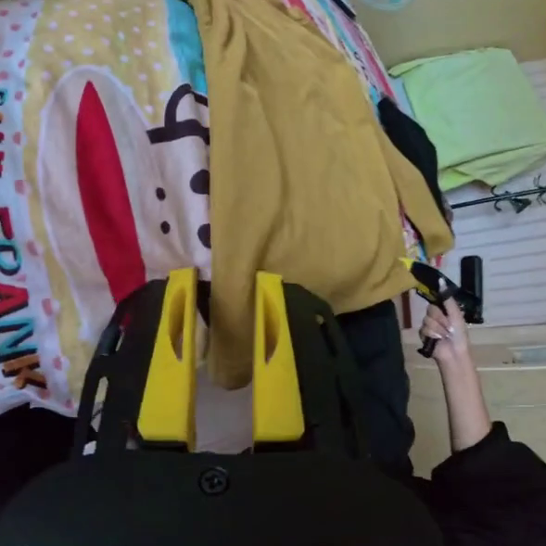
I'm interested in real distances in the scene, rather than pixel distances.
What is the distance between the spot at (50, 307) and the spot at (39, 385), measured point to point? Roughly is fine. About 43 mm.
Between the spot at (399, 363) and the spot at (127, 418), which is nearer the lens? The spot at (127, 418).
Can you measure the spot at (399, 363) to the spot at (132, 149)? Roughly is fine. About 503 mm.
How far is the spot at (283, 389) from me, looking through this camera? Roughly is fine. About 73 mm.
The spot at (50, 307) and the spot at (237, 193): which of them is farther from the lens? The spot at (237, 193).
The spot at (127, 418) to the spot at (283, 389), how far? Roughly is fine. About 45 mm.
